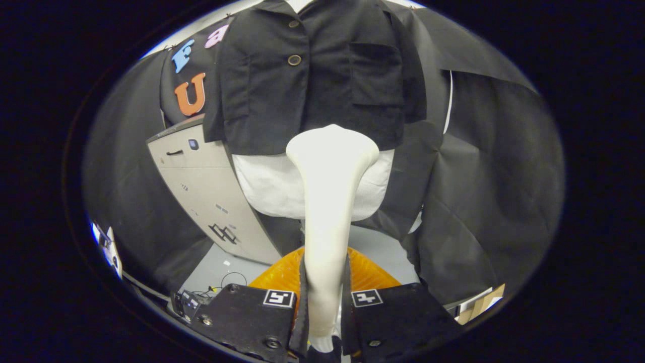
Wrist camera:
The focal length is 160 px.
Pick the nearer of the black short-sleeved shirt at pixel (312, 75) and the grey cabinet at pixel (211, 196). the black short-sleeved shirt
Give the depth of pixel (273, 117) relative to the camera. approx. 0.249 m
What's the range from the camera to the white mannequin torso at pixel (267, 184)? approx. 0.340 m
